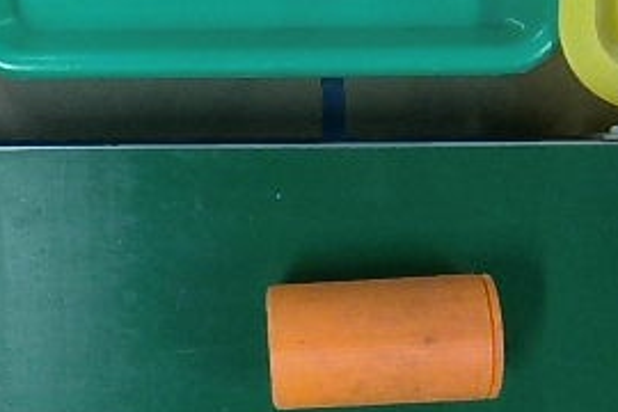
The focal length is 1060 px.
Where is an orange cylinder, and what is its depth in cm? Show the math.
Location: (420, 339)
Edges: (268, 347), (501, 335)
Size in the image = sqrt((501 - 268)^2 + (347 - 335)^2) = 233 px
True size: about 8.2 cm
Distance from the camera = focal length * true size / size in the image = 1060 * 8.2 / 233 = 37.3 cm
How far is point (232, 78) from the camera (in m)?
0.458
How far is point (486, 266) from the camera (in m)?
0.403
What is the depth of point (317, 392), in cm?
38.0
